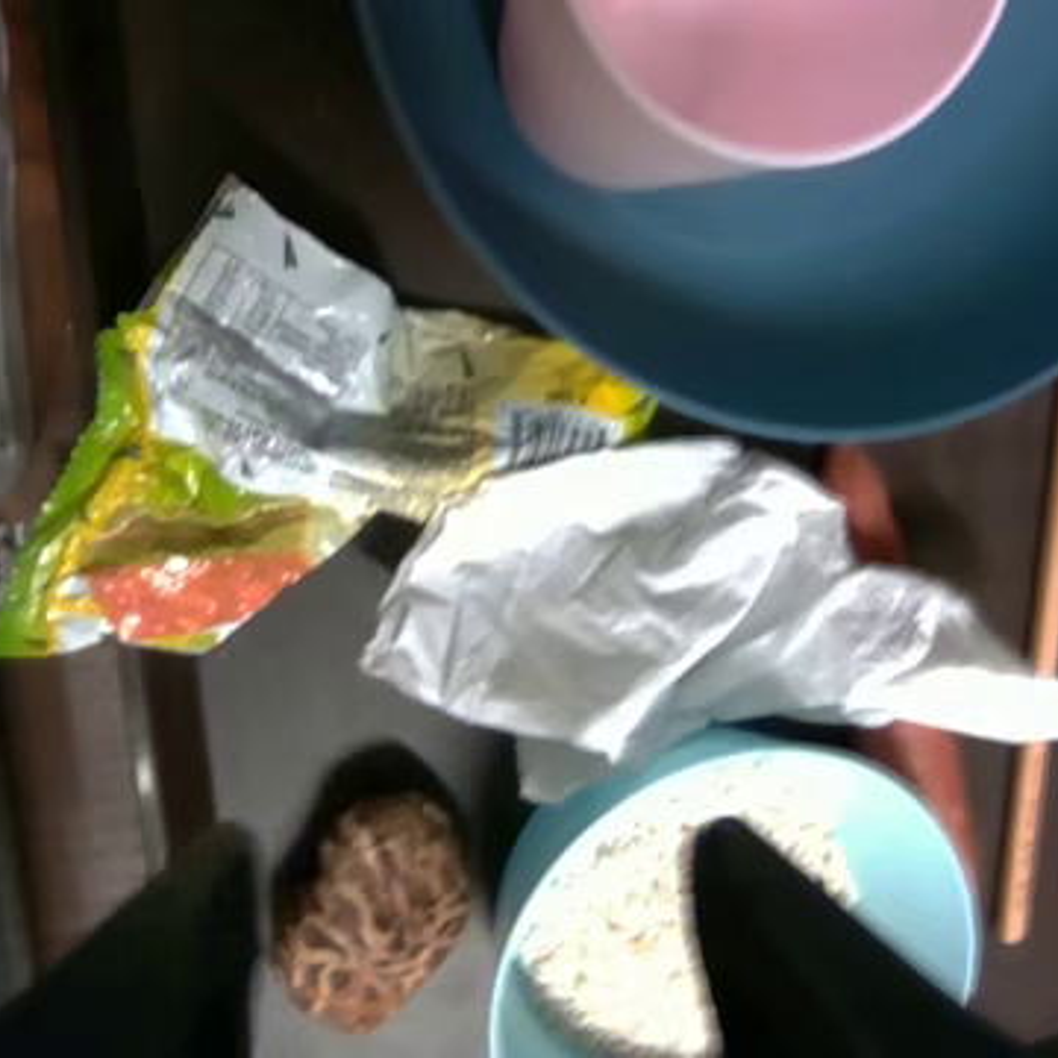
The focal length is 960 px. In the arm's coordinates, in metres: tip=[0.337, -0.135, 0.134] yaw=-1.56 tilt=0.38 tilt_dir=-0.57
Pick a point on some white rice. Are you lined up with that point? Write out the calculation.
White rice: pixel (609, 950)
Spot straight below the gripper: (351, 589)
Error right in the image ≈ 0.066 m
Error up in the image ≈ -0.096 m
Image right, in the arm's axes = (cos(yaw), sin(yaw)) = (cos(-1.56), sin(-1.56)) = (0.011, -1.000)
Image up, in the arm's axes = (-sin(yaw), cos(yaw)) = (1.000, 0.011)
Move = error right * image right + error up * image up = 0.066 * (0.011, -1.000) + (-0.096) * (1.000, 0.011) = (-0.095, -0.067) m
Target = tip + move = (0.337, -0.135) + (-0.095, -0.067) = (0.242, -0.202) m
Distance to move = sqrt((-0.095)^2 + (-0.067)^2) = 0.116 m
Lined up (within 0.02 m)? 0.116 >= 0.02, so no
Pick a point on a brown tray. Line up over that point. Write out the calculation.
Brown tray: pixel (207, 89)
Spot straight below the gripper: (351, 589)
Error right in the image ≈ -0.031 m
Error up in the image ≈ 0.111 m
Image right, in the arm's axes = (cos(yaw), sin(yaw)) = (cos(-1.56), sin(-1.56)) = (0.011, -1.000)
Image up, in the arm's axes = (-sin(yaw), cos(yaw)) = (1.000, 0.011)
Move = error right * image right + error up * image up = -0.031 * (0.011, -1.000) + 0.111 * (1.000, 0.011) = (0.111, 0.032) m
Target = tip + move = (0.337, -0.135) + (0.111, 0.032) = (0.448, -0.103) m
Distance to move = sqrt(0.111^2 + 0.032^2) = 0.116 m
Lined up before the move (within 0.02 m)? 0.116 >= 0.02, so no
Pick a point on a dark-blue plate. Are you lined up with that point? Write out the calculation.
Dark-blue plate: pixel (853, 298)
Spot straight below the gripper: (351, 589)
Error right in the image ≈ 0.121 m
Error up in the image ≈ 0.071 m
Image right, in the arm's axes = (cos(yaw), sin(yaw)) = (cos(-1.56), sin(-1.56)) = (0.011, -1.000)
Image up, in the arm's axes = (-sin(yaw), cos(yaw)) = (1.000, 0.011)
Move = error right * image right + error up * image up = 0.121 * (0.011, -1.000) + 0.071 * (1.000, 0.011) = (0.072, -0.120) m
Target = tip + move = (0.337, -0.135) + (0.072, -0.120) = (0.409, -0.255) m
Distance to move = sqrt(0.072^2 + (-0.120)^2) = 0.140 m
Lined up (within 0.02 m)? 0.140 >= 0.02, so no
